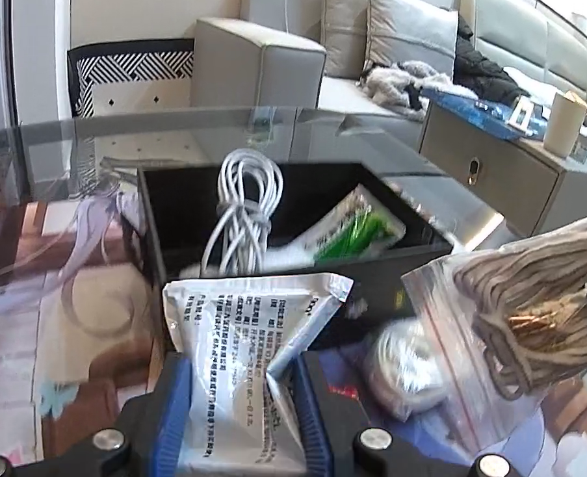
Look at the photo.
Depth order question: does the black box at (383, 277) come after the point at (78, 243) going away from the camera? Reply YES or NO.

NO

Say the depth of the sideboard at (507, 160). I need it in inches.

The camera is 31.0 in from the sideboard at (507, 160).

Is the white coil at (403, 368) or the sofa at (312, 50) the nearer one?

The white coil is closer to the camera.

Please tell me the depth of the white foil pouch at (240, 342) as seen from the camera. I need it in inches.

Somewhere near 4.9 in.

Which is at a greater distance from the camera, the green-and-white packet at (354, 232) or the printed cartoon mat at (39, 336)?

The green-and-white packet is further away.

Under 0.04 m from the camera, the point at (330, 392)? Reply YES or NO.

NO

